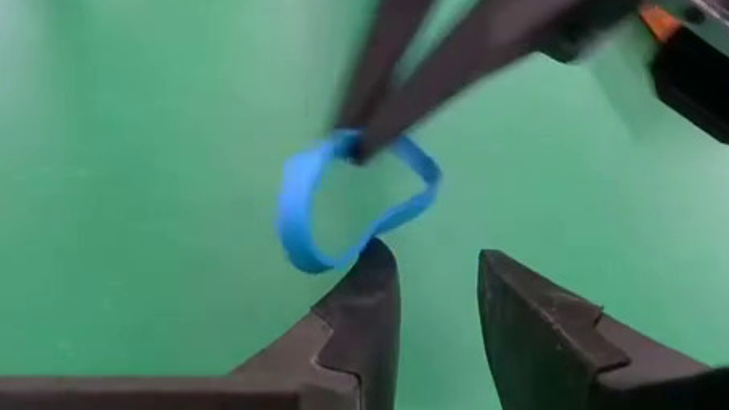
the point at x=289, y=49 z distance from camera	14.0 inches
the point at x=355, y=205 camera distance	11.3 inches
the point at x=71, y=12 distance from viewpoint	13.2 inches
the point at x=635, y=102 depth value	15.9 inches
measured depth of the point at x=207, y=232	10.2 inches
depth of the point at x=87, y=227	9.8 inches
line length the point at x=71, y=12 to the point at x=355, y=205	8.9 inches
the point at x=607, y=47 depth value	17.5 inches
